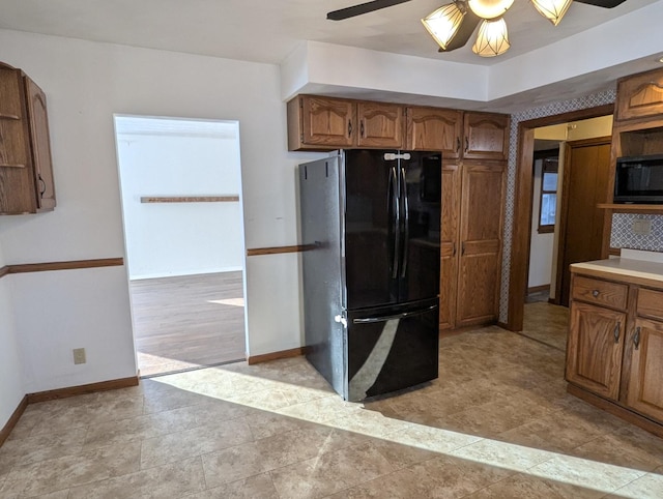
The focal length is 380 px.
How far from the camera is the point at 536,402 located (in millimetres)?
2646

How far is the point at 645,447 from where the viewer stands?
2150 mm

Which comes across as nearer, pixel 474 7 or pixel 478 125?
pixel 474 7

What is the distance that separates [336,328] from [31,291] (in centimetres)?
214

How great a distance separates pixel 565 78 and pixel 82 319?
387cm

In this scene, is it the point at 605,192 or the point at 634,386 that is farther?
the point at 605,192

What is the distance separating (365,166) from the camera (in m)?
2.50

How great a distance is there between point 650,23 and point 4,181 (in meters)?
3.83

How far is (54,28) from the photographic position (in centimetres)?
241

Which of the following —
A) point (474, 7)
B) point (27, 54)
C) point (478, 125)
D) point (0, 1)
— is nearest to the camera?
point (474, 7)

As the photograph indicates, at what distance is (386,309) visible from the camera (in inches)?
104

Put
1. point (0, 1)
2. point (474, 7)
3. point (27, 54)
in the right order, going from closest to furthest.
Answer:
point (474, 7) → point (0, 1) → point (27, 54)

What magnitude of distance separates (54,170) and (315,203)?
182cm

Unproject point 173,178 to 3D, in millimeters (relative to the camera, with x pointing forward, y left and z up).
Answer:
(6996, 2902, 1304)

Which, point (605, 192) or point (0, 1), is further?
point (605, 192)

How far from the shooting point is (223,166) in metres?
7.38

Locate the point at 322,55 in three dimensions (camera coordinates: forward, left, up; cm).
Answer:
(268, 6, 137)

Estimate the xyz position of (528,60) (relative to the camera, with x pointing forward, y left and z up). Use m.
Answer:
(2.94, -1.52, 1.46)

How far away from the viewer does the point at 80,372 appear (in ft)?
9.21

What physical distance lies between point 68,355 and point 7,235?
93 cm

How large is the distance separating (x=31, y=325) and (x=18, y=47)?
1854 millimetres

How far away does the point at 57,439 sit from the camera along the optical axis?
7.54 ft

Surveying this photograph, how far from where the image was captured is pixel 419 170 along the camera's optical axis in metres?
2.64
